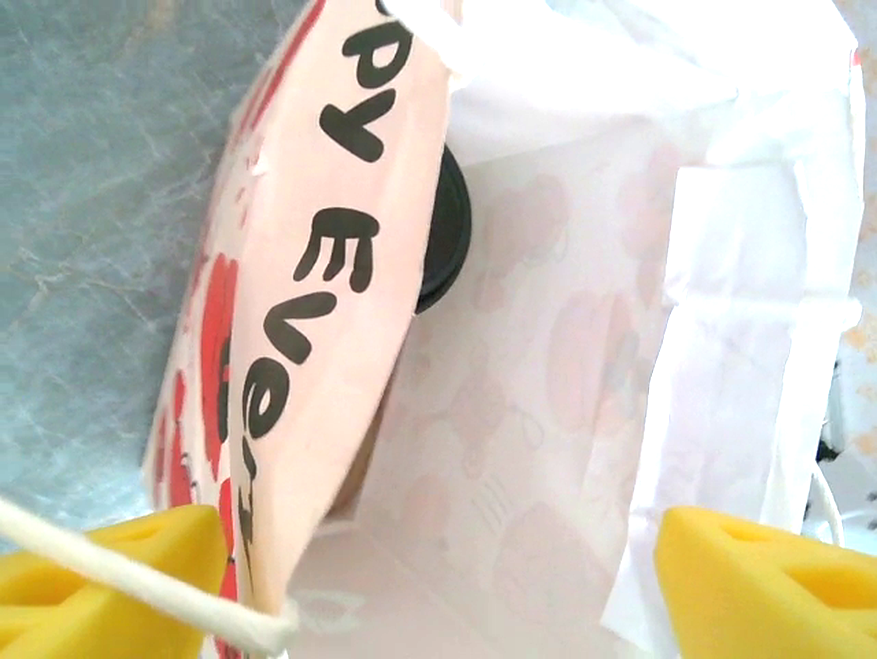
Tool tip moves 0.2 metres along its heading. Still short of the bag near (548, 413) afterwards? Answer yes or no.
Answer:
no
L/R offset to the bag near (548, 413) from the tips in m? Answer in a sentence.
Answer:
Relative to the jaws, the side-to-side position of the bag near (548, 413) is 0.042 metres right.
